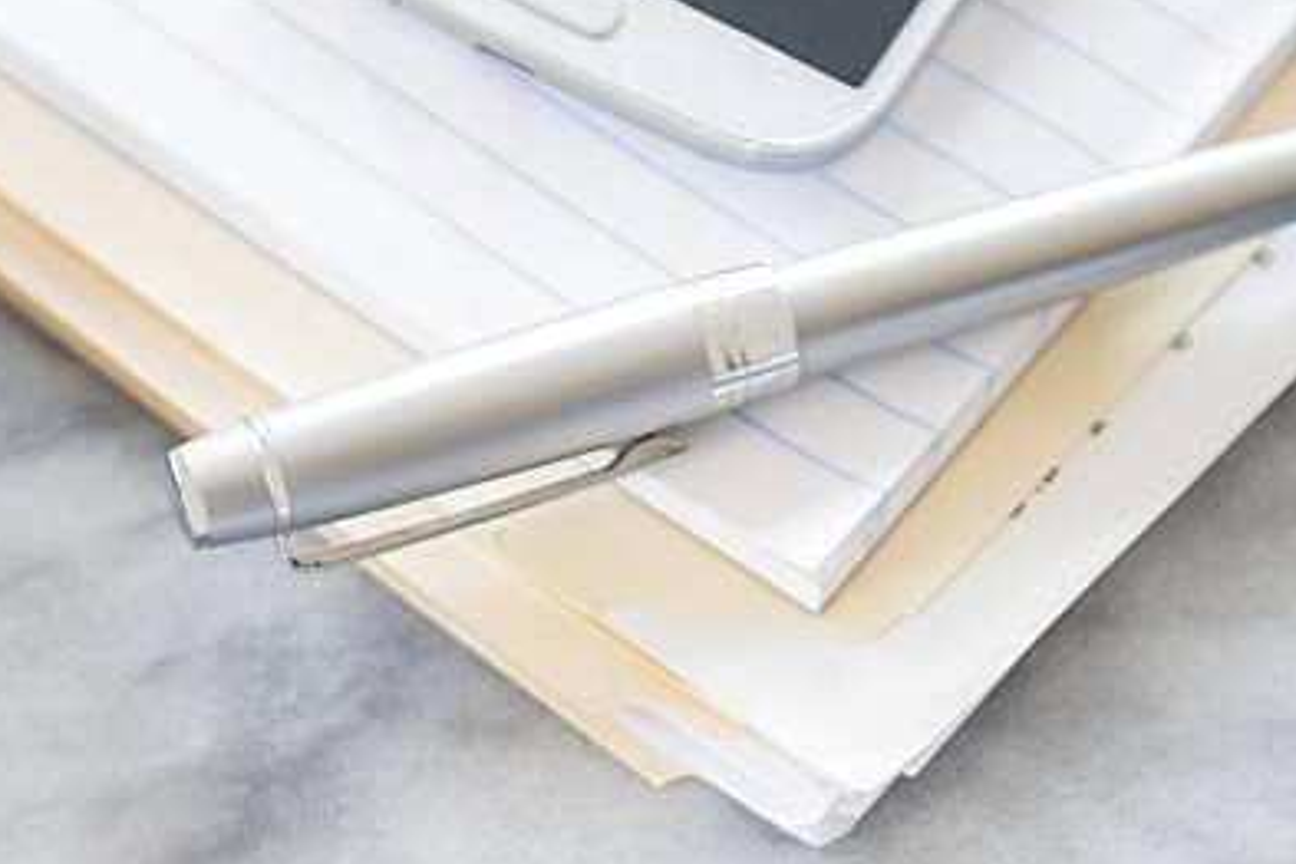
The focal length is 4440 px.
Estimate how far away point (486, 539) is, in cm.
42.6
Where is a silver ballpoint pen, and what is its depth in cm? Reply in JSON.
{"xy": [760, 334], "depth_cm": 40.7}
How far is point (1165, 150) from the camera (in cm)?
42.1
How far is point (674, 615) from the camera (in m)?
0.418
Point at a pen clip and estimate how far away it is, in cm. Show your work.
Location: (489, 506)
Edge pixels: (291, 565), (687, 440)
Size in pixels = sqrt((687 - 291)^2 + (565 - 440)^2) = 415 px
Physical size: about 3.9 cm
Depth = focal length * physical size / size in pixels = 4440 * 3.9 / 415 = 41.7 cm
